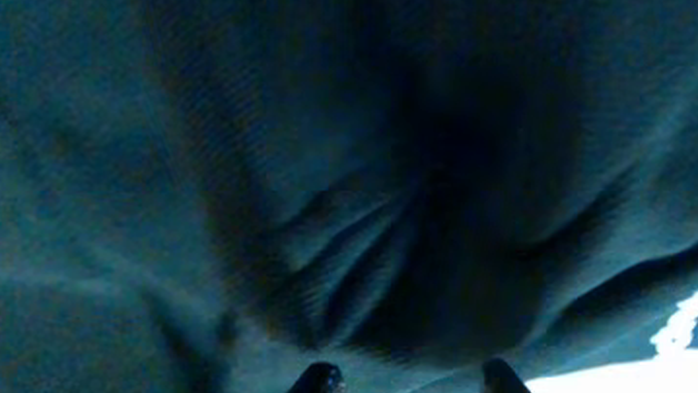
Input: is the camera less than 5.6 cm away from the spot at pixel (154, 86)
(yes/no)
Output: No
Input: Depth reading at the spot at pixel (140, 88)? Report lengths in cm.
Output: 10.2
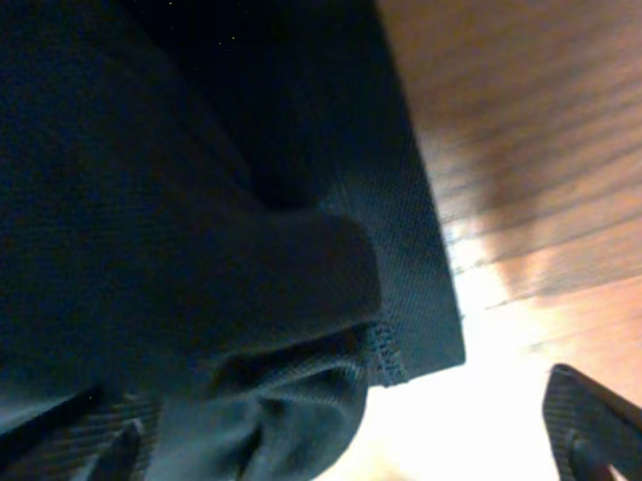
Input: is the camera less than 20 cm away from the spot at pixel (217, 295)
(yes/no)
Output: Yes
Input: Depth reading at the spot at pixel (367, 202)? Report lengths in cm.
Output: 9.8
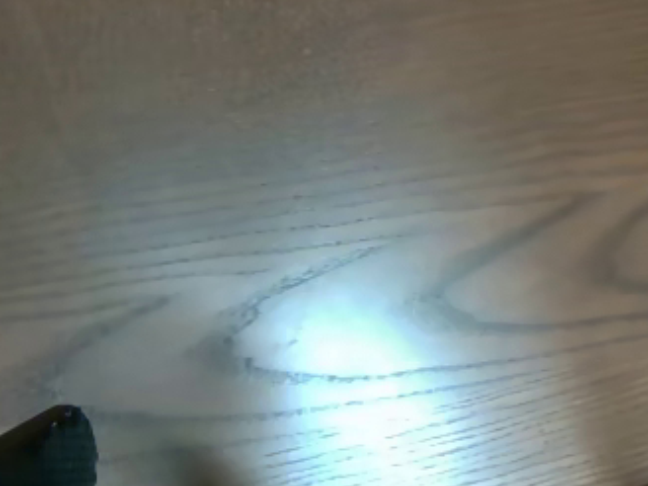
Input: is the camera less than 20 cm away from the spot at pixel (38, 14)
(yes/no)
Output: No
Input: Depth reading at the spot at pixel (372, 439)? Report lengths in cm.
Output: 35.4
